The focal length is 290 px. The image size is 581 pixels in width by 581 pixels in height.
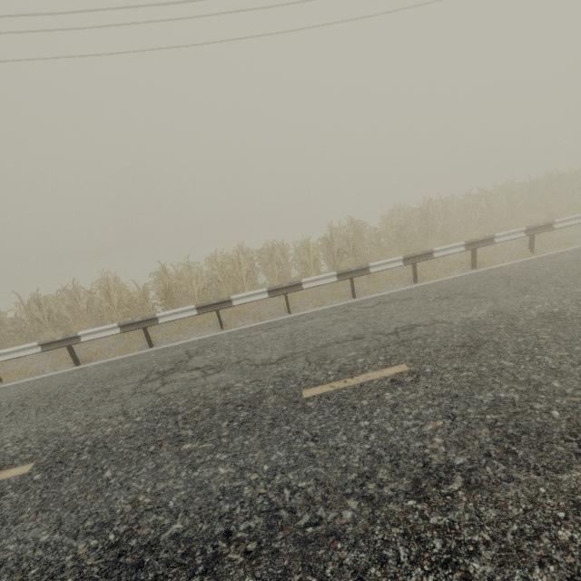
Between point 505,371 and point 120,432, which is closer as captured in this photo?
point 505,371

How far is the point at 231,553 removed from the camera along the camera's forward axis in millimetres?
2705

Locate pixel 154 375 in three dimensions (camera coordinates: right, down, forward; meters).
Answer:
(-2.90, 1.81, 6.21)

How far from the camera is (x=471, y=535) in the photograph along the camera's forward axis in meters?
2.50

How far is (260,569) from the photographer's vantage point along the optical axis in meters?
2.55

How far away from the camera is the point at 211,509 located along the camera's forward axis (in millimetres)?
3119

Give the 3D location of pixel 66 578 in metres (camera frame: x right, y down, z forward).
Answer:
(-2.13, 2.74, 2.76)

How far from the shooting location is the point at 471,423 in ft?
11.5

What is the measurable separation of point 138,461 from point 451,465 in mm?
3903

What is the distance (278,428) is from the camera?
13.2 feet

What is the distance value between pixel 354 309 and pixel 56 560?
6548 millimetres

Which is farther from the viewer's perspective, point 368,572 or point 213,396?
point 213,396

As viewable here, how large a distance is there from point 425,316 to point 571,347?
2.34m

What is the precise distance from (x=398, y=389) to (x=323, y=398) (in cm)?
111

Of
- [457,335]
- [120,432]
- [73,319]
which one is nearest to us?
[120,432]

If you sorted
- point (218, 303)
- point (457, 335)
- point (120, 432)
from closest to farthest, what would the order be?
point (120, 432) → point (457, 335) → point (218, 303)

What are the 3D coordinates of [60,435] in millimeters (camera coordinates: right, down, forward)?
(-3825, 2407, 4828)

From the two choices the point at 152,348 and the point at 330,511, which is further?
the point at 152,348

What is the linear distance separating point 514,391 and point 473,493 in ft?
5.59

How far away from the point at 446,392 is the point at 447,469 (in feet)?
4.02

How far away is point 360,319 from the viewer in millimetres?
6875

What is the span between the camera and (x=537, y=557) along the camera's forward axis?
2.28m
